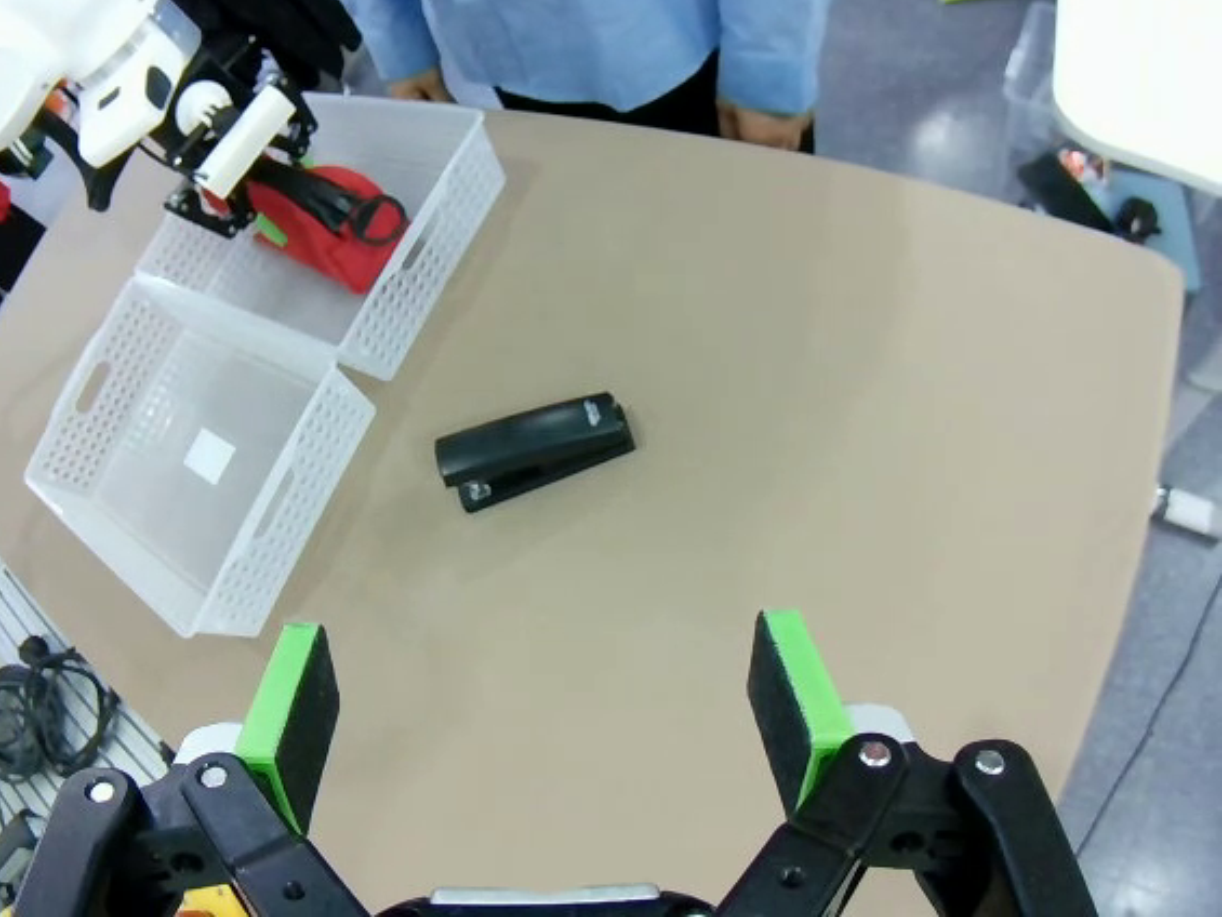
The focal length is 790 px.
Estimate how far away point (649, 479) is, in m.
0.476
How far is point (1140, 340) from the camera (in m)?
0.384
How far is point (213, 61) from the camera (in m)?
0.470
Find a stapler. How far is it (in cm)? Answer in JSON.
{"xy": [535, 450], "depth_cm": 46.2}
